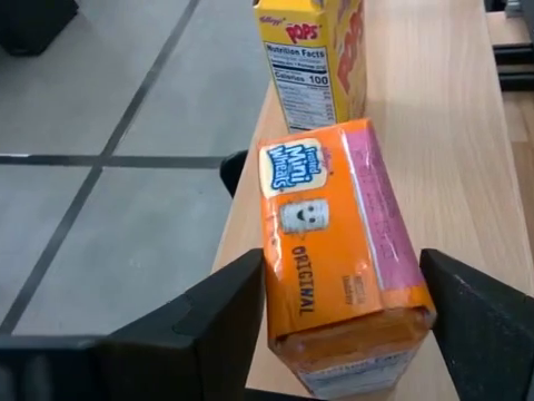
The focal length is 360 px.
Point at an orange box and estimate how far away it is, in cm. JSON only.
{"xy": [350, 306], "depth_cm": 8.5}
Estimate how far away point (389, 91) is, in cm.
30.1
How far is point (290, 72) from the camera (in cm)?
20.6
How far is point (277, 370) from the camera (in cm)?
19.5
